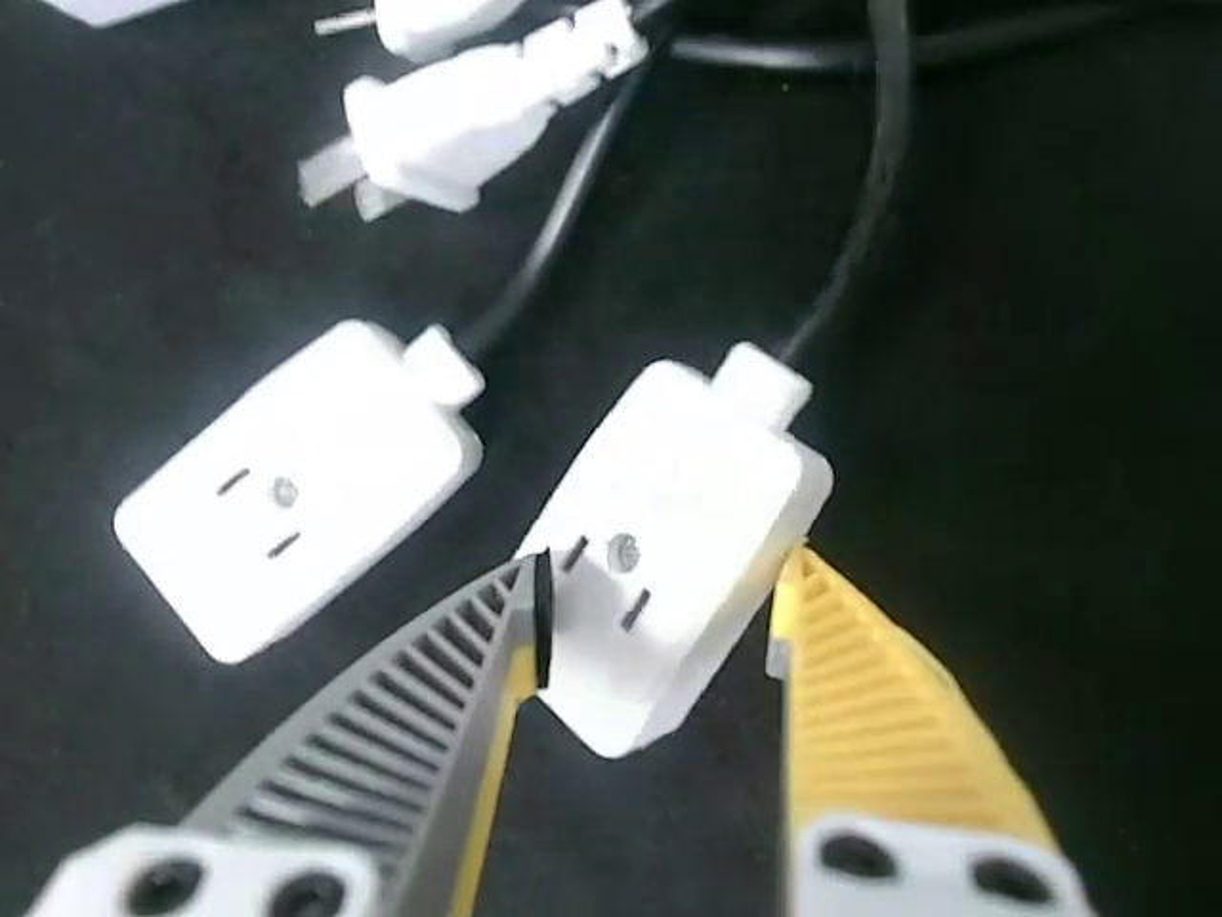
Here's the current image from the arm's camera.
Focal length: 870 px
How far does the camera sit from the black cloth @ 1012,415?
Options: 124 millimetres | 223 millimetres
124 millimetres
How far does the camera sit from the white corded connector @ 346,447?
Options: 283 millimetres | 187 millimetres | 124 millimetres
124 millimetres
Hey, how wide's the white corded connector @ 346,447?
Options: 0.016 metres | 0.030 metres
0.030 metres
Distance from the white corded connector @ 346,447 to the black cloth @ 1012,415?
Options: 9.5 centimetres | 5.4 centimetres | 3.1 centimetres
9.5 centimetres
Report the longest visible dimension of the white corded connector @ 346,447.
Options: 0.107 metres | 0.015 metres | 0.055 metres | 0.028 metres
0.055 metres
